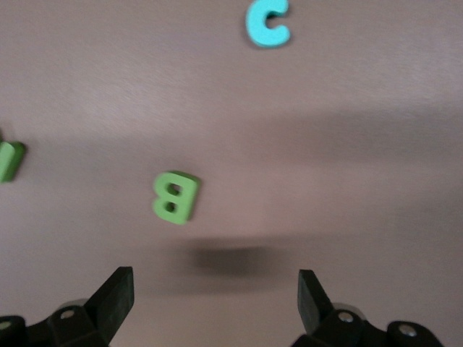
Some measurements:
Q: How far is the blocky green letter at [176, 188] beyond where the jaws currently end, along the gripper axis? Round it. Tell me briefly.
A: Estimated 2 cm.
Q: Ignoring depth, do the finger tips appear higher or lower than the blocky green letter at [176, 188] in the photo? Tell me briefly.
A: In the photo, the finger tips appear lower than the blocky green letter at [176, 188].
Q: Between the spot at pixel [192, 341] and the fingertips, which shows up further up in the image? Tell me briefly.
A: The fingertips are further up in the image.
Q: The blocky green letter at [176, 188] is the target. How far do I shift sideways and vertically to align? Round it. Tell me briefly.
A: Roughly 3 cm to the left and 5 cm up.
